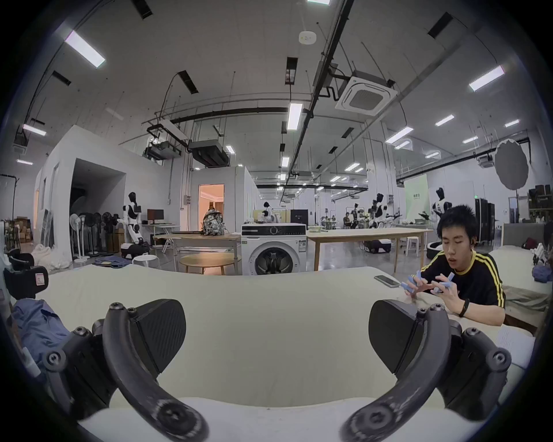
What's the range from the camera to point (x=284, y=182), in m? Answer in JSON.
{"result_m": 8.436}
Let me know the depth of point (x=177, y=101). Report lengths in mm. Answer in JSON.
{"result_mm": 4177}
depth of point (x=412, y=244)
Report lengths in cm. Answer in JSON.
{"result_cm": 341.0}
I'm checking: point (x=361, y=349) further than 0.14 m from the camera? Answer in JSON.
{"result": true}
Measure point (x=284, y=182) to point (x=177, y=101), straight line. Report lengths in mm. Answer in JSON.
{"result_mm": 6285}
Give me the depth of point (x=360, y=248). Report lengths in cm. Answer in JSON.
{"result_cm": 480.2}
